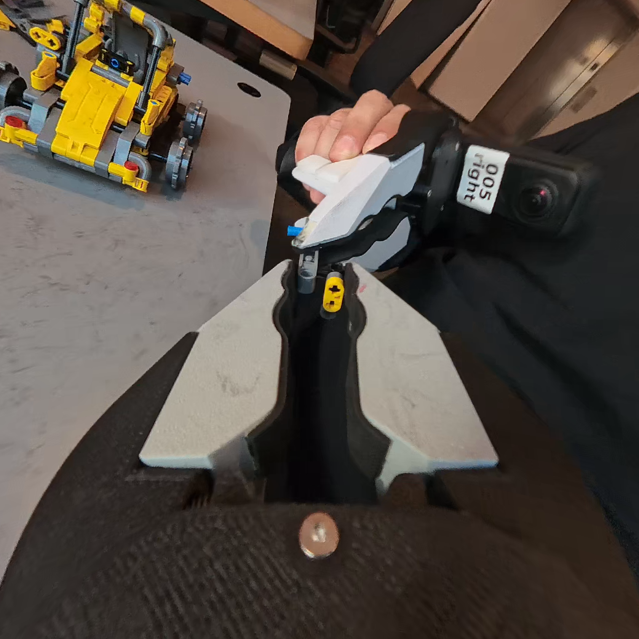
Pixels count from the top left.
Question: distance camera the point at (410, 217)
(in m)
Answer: 0.219

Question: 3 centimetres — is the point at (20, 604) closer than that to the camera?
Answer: No.

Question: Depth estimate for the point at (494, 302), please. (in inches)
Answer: 9.7

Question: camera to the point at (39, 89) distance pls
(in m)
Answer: 0.212

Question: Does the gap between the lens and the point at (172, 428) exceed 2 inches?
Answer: Yes.

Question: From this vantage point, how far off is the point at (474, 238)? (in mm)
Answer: 318

